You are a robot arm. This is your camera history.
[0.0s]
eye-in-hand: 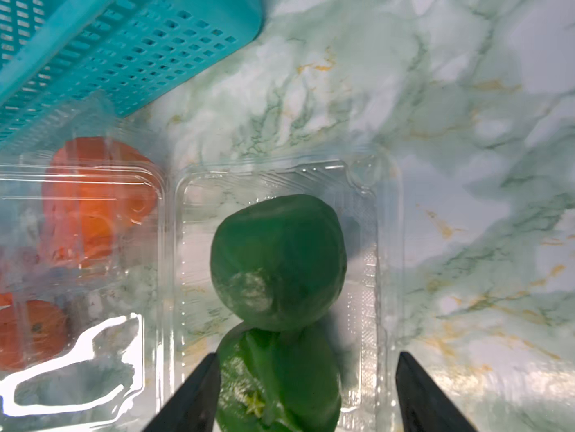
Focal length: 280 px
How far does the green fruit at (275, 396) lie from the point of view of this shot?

It's about 5.3 in away.

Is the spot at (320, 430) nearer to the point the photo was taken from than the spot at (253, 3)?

yes

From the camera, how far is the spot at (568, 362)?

Around 4.8 in.

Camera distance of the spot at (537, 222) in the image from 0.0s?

Looks like 5.0 in.

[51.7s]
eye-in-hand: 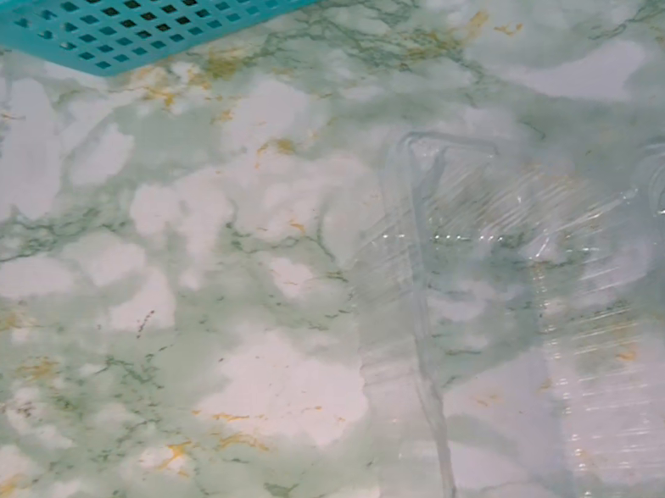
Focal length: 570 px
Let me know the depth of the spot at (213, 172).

About 12.2 in from the camera.

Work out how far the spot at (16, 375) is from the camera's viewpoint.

It's 12.2 in away.

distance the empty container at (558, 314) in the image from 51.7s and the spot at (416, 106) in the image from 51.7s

My estimate is 4.7 in.

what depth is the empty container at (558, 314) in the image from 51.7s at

Approximately 10.0 in.

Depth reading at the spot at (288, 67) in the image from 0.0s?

It's 7.6 in away.

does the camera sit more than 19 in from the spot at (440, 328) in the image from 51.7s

no

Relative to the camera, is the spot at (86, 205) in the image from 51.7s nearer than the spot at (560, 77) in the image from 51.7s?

no

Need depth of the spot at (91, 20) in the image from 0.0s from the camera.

Around 5.2 in.

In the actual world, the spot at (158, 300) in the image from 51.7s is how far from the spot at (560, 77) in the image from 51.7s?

Close to 9.0 in.

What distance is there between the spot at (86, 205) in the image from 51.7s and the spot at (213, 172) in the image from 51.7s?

Looks like 2.9 in.

